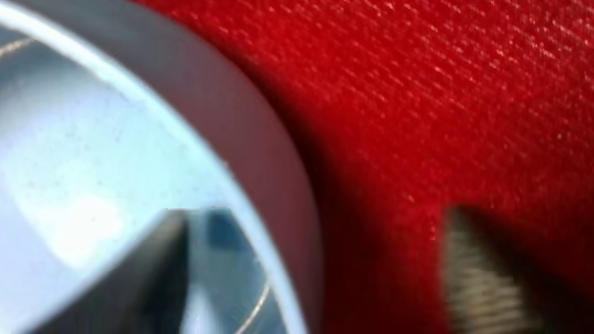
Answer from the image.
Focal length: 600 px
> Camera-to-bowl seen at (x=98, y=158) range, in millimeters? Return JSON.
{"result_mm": 130}
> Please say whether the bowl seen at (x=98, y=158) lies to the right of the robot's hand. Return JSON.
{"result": false}
